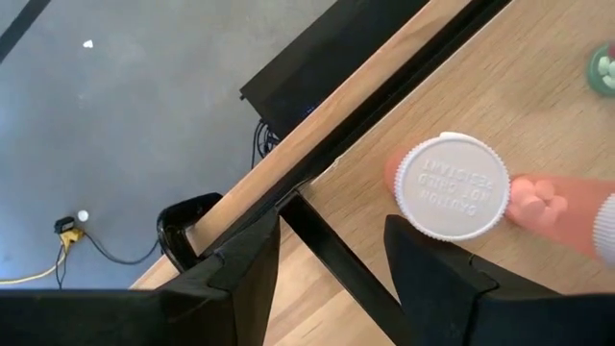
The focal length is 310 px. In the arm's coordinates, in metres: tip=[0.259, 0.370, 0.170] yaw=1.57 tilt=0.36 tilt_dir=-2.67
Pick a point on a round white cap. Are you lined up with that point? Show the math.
Round white cap: at (452, 177)
Spot straight below the gripper: (344, 216)
Error right in the picture ~ 0.030 m
Error up in the picture ~ 0.020 m
Picture right, in the arm's axes = (cos(yaw), sin(yaw)) = (cos(1.57), sin(1.57)) = (0.001, 1.000)
Picture up, in the arm's axes = (-sin(yaw), cos(yaw)) = (-1.000, 0.001)
Move = error right * picture right + error up * picture up = 0.030 * (0.001, 1.000) + 0.020 * (-1.000, 0.001) = (-0.020, 0.030) m
New position = tip + move = (0.259, 0.370) + (-0.020, 0.030) = (0.239, 0.400) m
Distance to move = sqrt((-0.020)**2 + 0.030**2) = 0.036 m
Lined up (within 0.02 m)? 0.036 >= 0.02, so no
